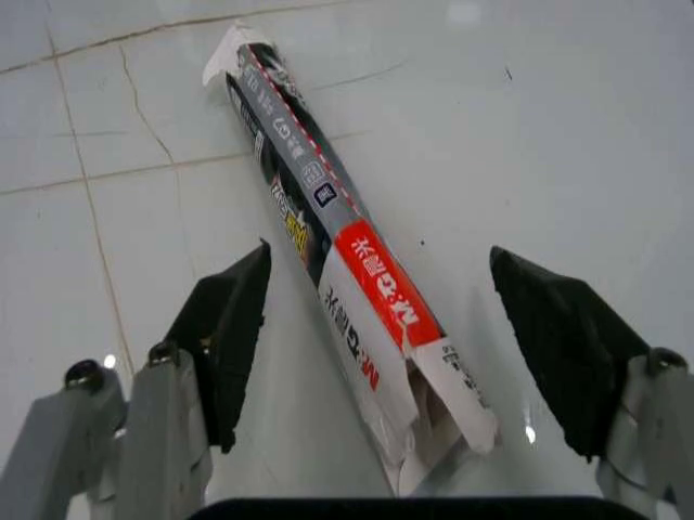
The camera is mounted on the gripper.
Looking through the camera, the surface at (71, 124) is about 0.219 m away.
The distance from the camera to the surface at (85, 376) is 0.074 m.
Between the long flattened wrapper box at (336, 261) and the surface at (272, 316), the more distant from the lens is the surface at (272, 316).
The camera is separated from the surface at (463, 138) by 0.177 m.
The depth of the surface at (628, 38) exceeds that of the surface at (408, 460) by 0.097 m.
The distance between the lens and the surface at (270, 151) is 0.151 m.
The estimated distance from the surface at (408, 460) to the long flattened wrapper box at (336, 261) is 0.051 m.
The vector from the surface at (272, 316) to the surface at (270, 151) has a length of 0.053 m.
